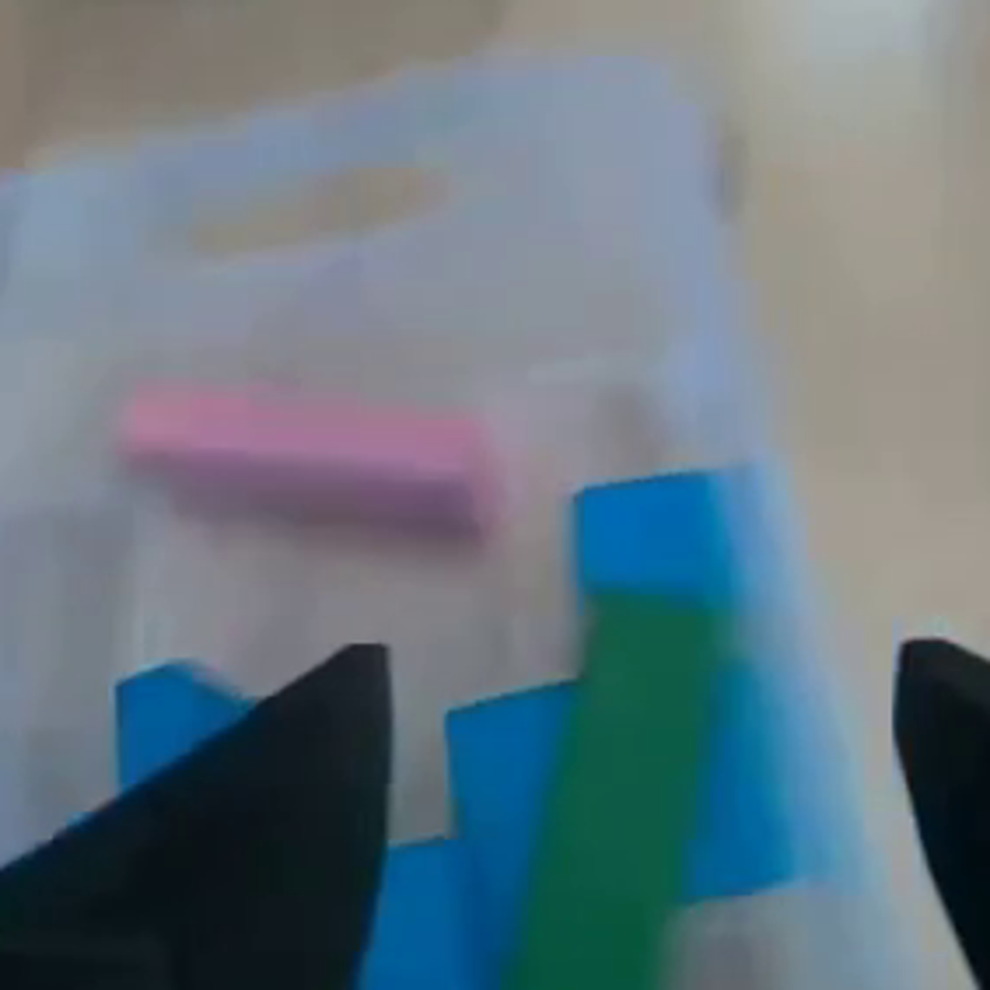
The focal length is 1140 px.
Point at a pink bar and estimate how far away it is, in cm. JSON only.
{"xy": [302, 456], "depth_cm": 21.8}
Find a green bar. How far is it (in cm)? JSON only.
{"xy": [617, 813], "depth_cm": 17.8}
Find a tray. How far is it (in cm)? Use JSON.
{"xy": [8, 239], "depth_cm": 29.5}
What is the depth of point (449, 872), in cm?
18.0
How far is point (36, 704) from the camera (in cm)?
24.0
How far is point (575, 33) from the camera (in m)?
0.29
